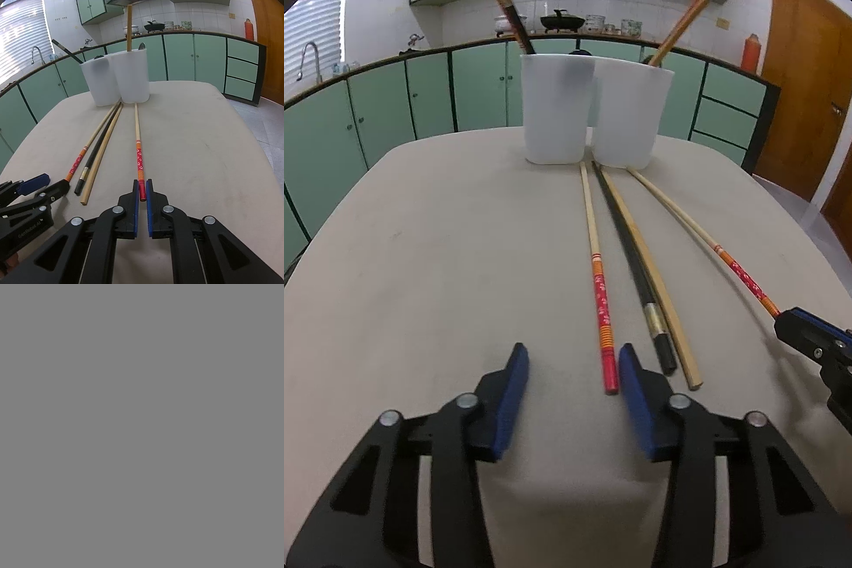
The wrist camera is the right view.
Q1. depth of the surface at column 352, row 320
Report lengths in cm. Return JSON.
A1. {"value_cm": 12.9}

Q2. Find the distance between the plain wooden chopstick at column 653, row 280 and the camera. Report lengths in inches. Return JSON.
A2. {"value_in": 6.1}

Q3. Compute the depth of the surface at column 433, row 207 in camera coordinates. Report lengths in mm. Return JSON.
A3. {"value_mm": 207}

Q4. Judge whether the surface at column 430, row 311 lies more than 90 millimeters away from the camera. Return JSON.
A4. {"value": true}

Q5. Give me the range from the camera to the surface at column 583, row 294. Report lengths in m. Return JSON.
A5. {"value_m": 0.152}

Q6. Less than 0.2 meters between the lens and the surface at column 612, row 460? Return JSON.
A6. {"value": true}

